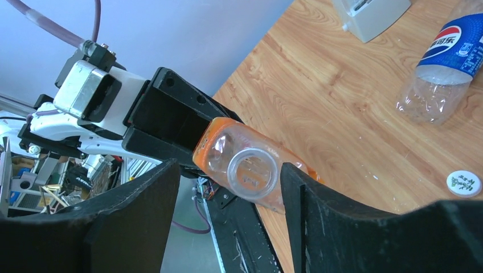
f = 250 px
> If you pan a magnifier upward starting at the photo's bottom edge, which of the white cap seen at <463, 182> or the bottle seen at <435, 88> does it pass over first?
the white cap
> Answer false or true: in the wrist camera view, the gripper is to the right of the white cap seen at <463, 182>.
false
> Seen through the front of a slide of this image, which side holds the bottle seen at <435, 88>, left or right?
right
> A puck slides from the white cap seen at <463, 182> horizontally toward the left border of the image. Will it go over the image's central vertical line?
yes
